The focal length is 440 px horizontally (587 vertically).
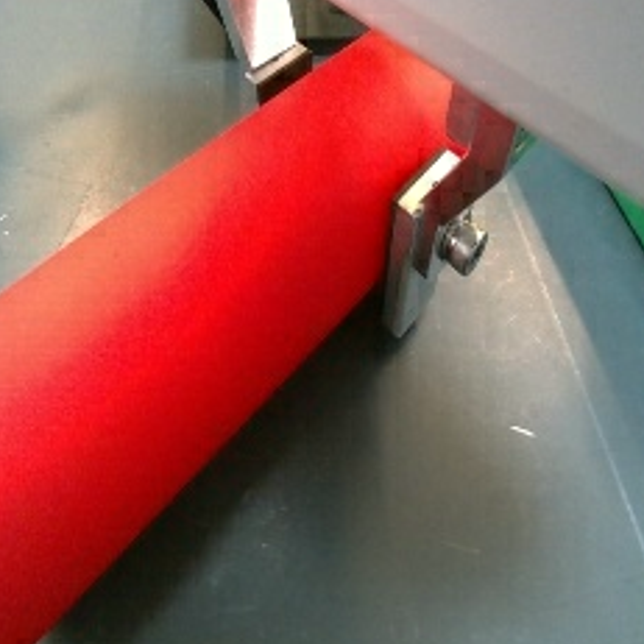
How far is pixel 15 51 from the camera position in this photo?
0.21 metres

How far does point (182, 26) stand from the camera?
0.726 ft

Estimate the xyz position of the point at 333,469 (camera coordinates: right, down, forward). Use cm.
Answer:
(0.3, 3.1, 12.2)

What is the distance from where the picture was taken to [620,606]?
10.9cm

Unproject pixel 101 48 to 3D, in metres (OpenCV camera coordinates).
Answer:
(-0.108, -0.100, 0.211)

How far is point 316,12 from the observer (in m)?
0.22

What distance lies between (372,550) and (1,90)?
0.22 meters

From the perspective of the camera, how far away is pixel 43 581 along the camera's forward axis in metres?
0.09

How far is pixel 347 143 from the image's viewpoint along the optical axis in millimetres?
123

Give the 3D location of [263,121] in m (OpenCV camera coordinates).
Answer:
(-0.017, -0.043, 0.125)

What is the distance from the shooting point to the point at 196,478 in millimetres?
120

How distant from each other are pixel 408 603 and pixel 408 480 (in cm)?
2.4

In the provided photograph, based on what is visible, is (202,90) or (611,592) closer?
(611,592)

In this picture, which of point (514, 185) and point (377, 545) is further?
point (514, 185)

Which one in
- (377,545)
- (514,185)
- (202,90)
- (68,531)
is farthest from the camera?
(202,90)

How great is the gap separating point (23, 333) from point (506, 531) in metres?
0.12

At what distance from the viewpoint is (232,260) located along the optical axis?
107 mm

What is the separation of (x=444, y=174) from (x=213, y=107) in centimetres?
11.6

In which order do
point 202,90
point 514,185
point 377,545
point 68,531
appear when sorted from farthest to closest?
point 202,90 → point 514,185 → point 377,545 → point 68,531

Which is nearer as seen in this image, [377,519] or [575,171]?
[377,519]

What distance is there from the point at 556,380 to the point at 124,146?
0.18 metres

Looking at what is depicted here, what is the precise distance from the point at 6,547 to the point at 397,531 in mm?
89

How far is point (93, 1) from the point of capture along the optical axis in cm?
23.0
